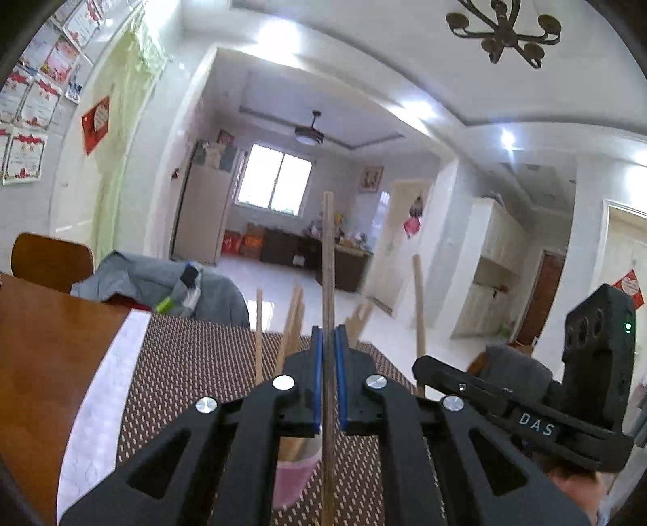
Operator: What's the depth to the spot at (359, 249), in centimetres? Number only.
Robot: 401.4
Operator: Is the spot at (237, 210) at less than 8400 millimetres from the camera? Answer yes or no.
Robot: yes
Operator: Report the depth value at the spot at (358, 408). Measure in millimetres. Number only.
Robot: 65
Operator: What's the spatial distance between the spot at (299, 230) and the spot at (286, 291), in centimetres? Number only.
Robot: 184.7
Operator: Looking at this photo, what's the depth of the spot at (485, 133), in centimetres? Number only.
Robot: 211.7
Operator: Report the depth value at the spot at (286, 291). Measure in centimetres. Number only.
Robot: 311.8
